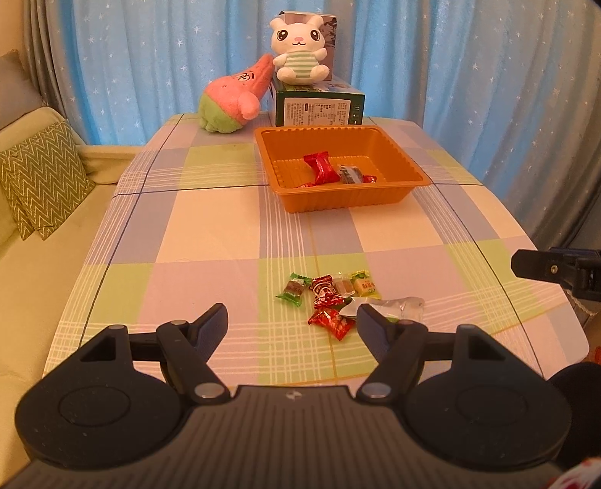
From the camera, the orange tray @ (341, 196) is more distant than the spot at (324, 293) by one hundred eighteen millimetres.
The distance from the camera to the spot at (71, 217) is eight hundred seventy-seven millimetres.
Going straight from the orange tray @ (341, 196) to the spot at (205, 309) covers two hundred sixty-one millimetres.
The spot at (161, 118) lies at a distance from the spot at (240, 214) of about nine hundred five millimetres.
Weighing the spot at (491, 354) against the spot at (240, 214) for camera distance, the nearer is the spot at (491, 354).
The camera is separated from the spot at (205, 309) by three hundred seventeen millimetres.
